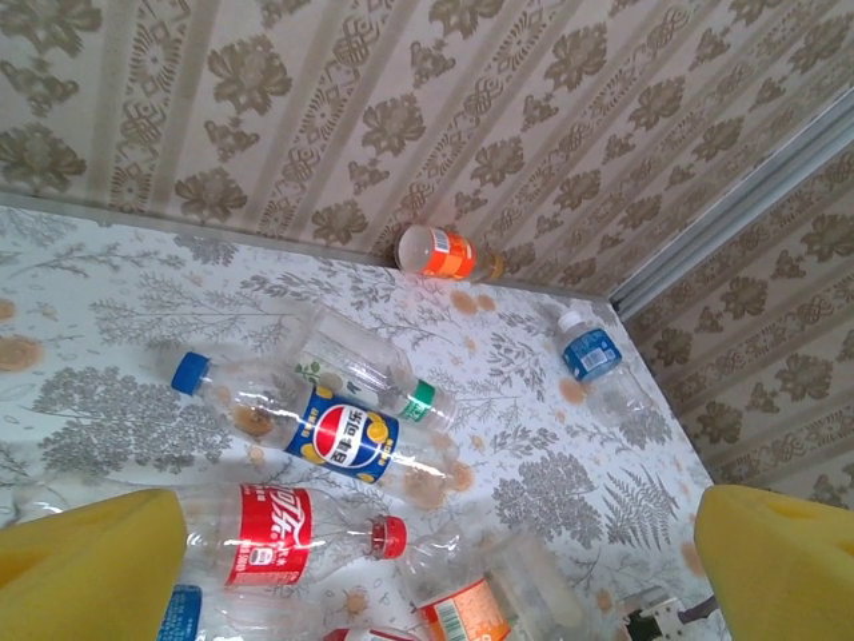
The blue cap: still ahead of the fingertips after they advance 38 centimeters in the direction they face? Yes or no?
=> no
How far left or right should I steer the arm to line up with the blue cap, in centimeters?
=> left 17.7
